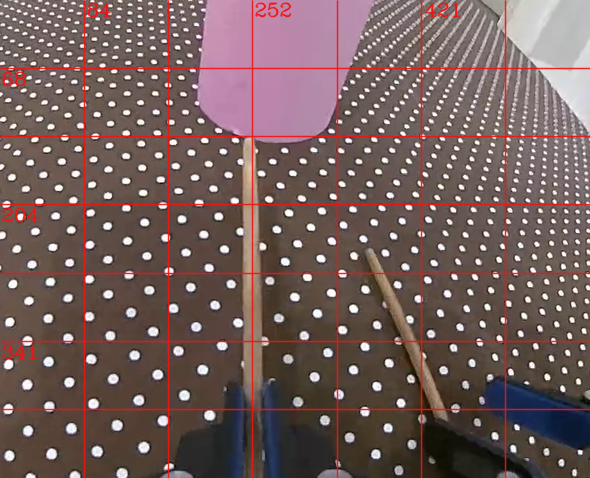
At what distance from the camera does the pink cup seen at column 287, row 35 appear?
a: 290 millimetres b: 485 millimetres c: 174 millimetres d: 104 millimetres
c: 174 millimetres
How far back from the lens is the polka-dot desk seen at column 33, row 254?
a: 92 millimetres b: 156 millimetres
b: 156 millimetres
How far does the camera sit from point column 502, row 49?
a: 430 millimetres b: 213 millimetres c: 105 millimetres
a: 430 millimetres
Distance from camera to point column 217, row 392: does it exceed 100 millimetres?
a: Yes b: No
a: Yes
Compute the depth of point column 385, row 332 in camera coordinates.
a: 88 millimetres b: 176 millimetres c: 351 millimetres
b: 176 millimetres
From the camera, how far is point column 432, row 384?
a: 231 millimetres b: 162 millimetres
b: 162 millimetres
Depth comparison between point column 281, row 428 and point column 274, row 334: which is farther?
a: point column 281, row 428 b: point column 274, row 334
b: point column 274, row 334
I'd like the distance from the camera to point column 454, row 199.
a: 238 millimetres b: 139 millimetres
a: 238 millimetres
